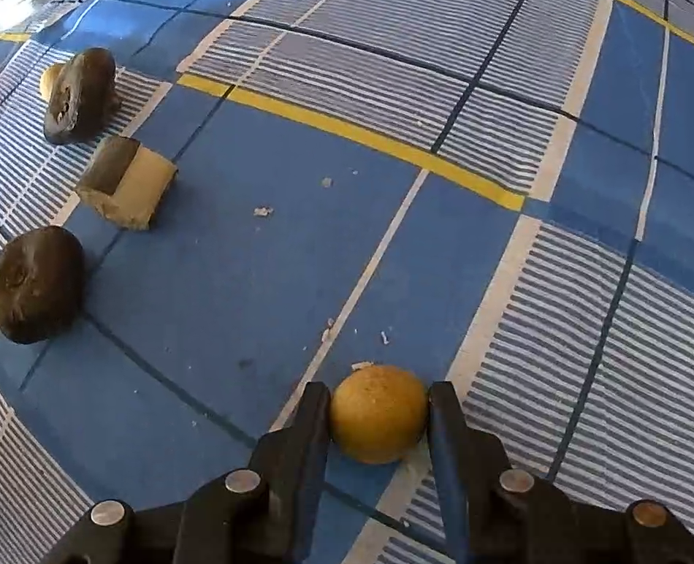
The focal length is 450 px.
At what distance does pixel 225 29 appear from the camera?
19.7 centimetres

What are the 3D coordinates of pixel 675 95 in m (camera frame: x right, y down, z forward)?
(0.145, -0.084, 0.148)

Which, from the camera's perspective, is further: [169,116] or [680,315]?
[169,116]

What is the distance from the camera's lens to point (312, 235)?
0.146m

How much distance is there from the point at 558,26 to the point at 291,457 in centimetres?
20.8

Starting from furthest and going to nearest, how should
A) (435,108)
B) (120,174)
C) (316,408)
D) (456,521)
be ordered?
1. (435,108)
2. (120,174)
3. (316,408)
4. (456,521)

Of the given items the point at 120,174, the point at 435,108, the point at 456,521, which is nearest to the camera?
the point at 456,521

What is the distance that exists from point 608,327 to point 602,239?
0.099 ft

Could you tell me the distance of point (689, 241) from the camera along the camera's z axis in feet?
0.406

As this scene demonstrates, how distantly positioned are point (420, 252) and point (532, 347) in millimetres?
45

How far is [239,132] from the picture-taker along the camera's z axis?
0.551 feet

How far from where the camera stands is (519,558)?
61mm

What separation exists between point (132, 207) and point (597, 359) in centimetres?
15.7

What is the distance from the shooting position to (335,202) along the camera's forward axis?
14.9 cm

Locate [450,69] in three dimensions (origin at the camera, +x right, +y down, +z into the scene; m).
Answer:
(0.041, -0.088, 0.166)

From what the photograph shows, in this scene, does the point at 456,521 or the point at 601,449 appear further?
the point at 601,449

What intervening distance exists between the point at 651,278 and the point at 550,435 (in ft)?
0.205

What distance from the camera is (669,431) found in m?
0.105

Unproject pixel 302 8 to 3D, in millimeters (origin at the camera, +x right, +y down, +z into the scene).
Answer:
(-25, -138, 196)

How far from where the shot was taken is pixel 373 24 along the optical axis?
0.183 m

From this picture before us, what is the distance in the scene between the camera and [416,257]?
5.43 inches

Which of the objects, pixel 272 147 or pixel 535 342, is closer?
pixel 535 342

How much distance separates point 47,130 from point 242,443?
0.168m
